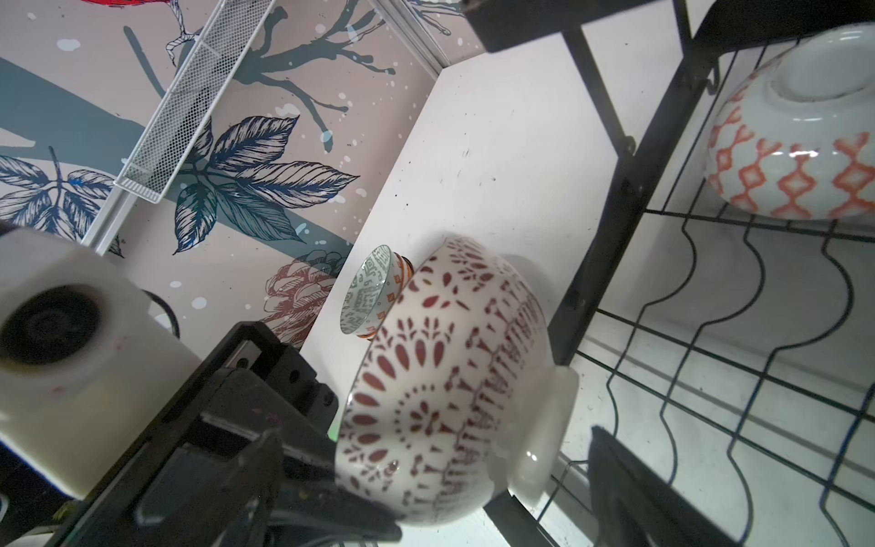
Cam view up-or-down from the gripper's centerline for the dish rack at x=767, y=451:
down
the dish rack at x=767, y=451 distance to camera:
172 mm
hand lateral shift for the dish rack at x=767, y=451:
right 186 mm
